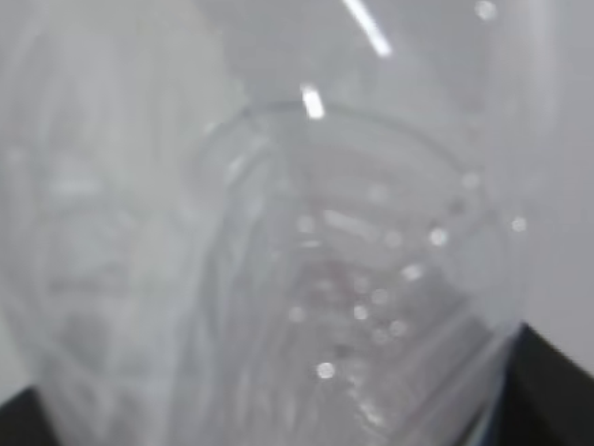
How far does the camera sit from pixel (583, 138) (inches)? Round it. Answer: Pixel (583, 138) sits about 13 inches away.
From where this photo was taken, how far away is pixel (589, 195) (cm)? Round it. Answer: It's roughly 34 centimeters from the lens.
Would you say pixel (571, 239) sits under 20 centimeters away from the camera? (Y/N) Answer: N
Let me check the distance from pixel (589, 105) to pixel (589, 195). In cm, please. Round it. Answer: Roughly 5 centimeters in a straight line.
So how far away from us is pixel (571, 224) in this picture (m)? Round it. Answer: Somewhere near 0.34 meters.
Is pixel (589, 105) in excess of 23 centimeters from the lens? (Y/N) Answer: Y
